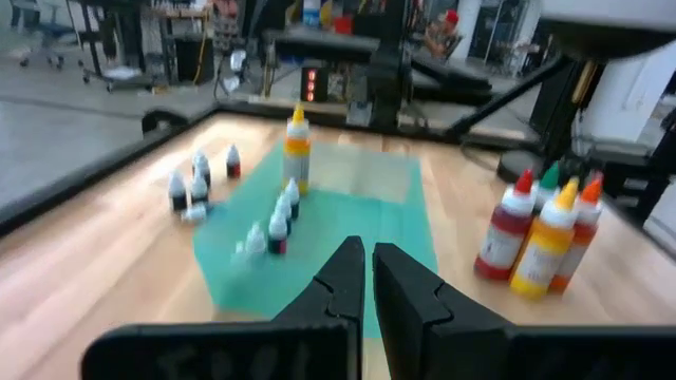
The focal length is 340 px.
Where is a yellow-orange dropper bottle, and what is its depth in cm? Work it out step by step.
Pixel: (552, 232)
Opposite edges: (527, 296), (574, 177)
Apparent span = √((574 - 527)² + (296 - 177)²) = 128 px
Physical span ≈ 13.3 cm
Distance = focal length × physical span / apparent span = 340 × 13.3 / 128 = 35.3 cm
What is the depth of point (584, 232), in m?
0.35
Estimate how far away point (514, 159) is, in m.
0.70
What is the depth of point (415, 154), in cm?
72.4
